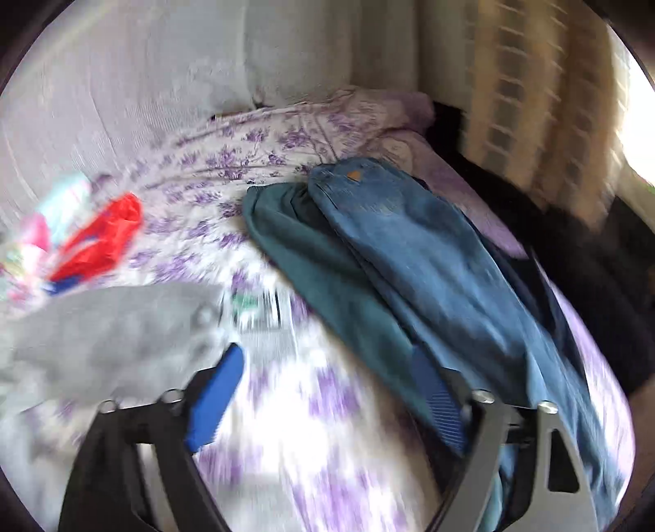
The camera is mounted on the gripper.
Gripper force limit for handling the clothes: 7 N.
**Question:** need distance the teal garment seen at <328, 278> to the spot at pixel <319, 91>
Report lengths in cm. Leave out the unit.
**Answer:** 50.7

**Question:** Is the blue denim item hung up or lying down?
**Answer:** It is lying down on the bed.

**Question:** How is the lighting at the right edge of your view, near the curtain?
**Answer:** Bright light comes in there and looks overexposed.

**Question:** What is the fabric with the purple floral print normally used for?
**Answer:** It is used to cover a bed.

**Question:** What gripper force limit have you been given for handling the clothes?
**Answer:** 7 N

